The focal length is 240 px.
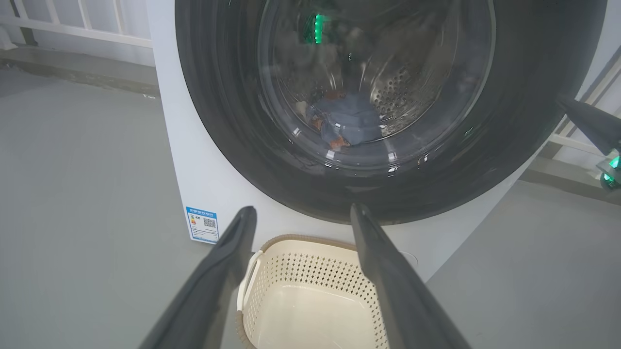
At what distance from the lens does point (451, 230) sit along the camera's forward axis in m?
0.455

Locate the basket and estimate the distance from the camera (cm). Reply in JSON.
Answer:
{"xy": [300, 240], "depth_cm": 48.1}

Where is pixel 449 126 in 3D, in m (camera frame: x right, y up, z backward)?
(0.204, 0.061, -0.343)

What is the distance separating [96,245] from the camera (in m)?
0.520

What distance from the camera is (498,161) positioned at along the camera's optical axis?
1.021ft

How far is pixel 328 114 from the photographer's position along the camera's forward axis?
1.495 ft

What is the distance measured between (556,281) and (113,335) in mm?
1088

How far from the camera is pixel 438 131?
35.7cm

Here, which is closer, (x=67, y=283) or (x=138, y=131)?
(x=67, y=283)

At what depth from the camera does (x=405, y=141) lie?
397mm

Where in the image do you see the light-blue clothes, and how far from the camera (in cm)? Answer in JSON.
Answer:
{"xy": [349, 120], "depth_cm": 45.2}

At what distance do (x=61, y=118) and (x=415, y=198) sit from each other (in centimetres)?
124.2

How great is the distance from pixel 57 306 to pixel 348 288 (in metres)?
0.570

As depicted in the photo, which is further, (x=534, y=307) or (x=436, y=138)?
(x=534, y=307)

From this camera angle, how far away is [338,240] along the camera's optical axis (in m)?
0.495

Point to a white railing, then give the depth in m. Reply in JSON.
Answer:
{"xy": [73, 29], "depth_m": 1.027}

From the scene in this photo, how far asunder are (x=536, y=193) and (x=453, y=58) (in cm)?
112.1

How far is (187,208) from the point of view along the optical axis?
0.497 meters

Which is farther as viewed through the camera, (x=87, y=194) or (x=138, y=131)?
(x=138, y=131)

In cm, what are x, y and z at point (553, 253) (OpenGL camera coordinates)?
(79.7, -28.0, -73.6)
